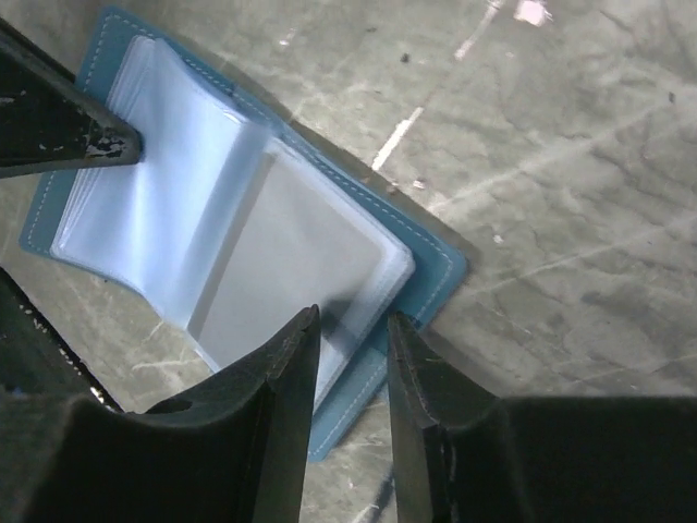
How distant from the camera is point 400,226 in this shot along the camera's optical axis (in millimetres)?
149

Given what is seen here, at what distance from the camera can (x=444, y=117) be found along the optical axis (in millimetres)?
135

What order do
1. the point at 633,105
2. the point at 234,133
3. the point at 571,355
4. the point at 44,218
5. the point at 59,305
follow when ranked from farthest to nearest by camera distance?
the point at 59,305 → the point at 44,218 → the point at 234,133 → the point at 571,355 → the point at 633,105

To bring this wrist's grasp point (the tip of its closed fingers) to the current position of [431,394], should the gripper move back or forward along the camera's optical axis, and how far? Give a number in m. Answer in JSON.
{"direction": "back", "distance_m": 0.071}

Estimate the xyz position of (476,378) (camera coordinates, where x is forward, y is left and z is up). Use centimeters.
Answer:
(15.2, -4.2, -3.8)

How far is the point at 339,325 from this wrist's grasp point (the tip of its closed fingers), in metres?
0.017

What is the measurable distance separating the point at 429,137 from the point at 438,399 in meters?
0.086

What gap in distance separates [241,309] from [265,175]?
2.06 inches

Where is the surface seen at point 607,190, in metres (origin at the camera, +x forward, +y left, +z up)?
(0.120, -0.068, 0.019)

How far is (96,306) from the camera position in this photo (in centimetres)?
24.1

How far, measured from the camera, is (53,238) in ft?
0.646

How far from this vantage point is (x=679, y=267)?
0.117 meters

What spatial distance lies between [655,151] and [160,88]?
163mm

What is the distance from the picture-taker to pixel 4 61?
0.148m

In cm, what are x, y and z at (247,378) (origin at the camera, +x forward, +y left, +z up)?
(8.9, 1.9, -2.2)

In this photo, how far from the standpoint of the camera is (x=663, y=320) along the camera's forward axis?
12.2cm

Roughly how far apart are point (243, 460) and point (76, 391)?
0.832 feet

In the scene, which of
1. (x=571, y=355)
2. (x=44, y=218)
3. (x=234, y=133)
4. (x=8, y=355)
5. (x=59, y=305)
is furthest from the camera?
(x=8, y=355)

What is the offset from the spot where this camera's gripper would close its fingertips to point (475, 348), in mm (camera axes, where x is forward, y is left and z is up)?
(0, -40, -10)

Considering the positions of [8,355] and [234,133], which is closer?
[234,133]

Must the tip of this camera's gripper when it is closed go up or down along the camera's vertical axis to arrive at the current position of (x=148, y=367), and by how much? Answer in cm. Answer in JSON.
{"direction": "down", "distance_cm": 3.4}

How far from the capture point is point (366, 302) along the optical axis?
0.157 metres

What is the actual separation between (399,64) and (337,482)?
160 millimetres

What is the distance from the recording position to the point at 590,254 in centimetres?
12.6

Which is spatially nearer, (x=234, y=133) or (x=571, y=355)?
(x=571, y=355)
